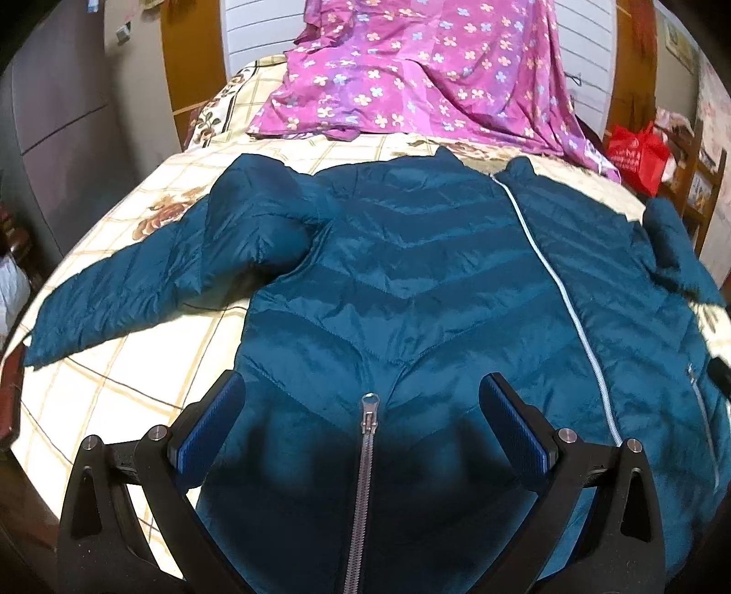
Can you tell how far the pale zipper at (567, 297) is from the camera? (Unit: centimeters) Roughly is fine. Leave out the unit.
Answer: 21
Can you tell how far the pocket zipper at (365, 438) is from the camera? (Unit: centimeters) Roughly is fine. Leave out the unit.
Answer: 14
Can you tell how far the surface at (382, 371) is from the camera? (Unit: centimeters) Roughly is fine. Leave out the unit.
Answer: 17
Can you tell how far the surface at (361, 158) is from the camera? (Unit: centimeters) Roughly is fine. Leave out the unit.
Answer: 49
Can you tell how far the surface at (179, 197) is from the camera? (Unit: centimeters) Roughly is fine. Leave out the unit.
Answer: 42
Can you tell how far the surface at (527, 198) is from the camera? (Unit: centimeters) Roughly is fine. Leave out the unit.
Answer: 33
